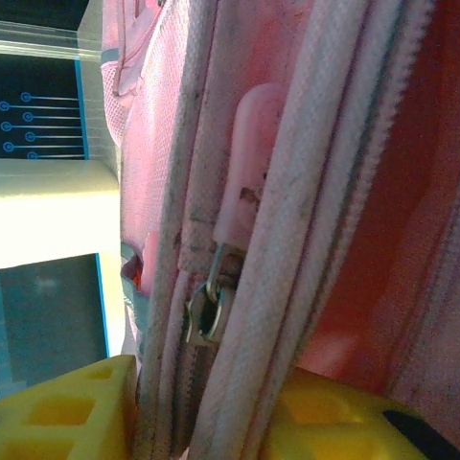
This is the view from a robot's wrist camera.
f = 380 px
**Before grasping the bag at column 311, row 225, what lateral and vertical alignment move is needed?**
right by 1.8 centimeters, then up by 4.9 centimeters

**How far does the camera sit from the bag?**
5.5 centimeters

